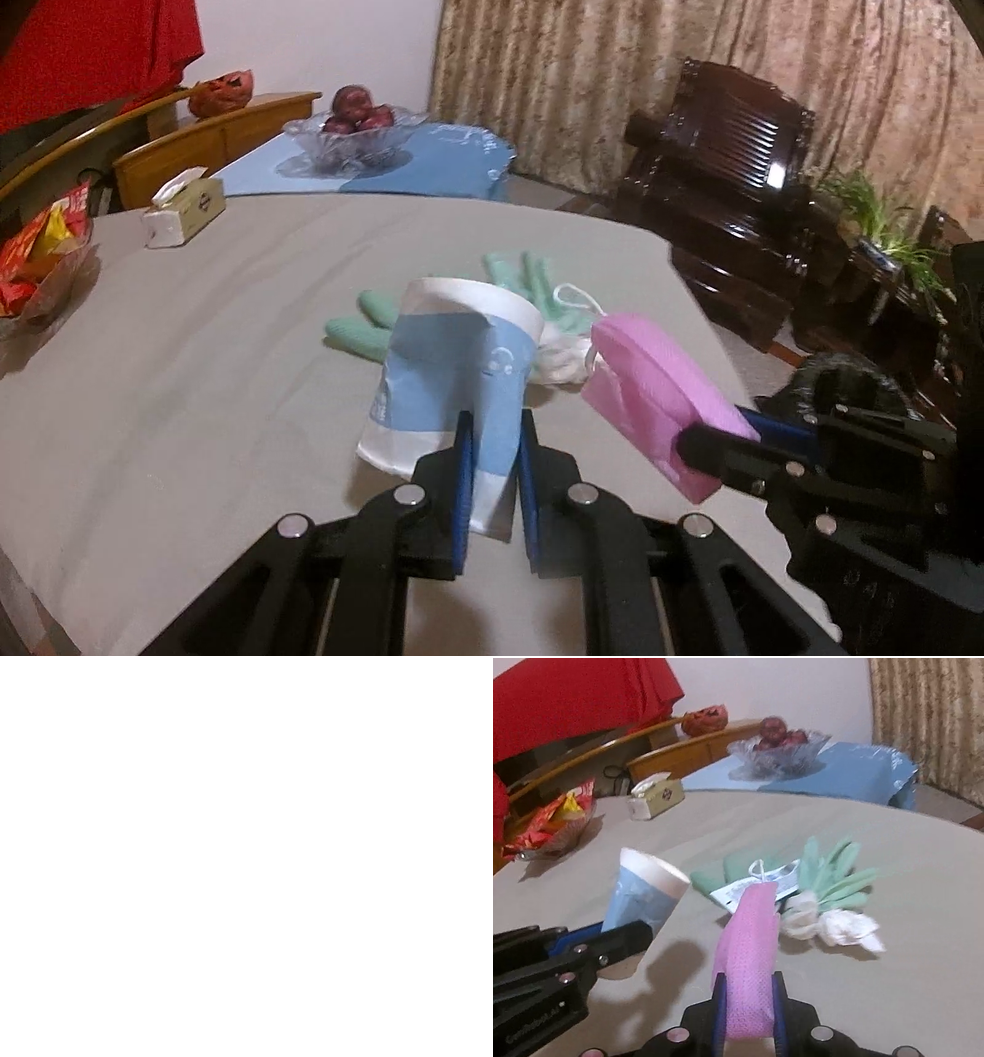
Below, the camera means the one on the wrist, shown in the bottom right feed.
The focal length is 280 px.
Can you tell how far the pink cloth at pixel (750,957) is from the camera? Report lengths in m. That's 0.120 m.
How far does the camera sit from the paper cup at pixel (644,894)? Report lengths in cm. That's 14.6 cm.
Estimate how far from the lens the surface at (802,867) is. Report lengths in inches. Maybe 11.4 in.
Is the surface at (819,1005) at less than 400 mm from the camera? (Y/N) Y
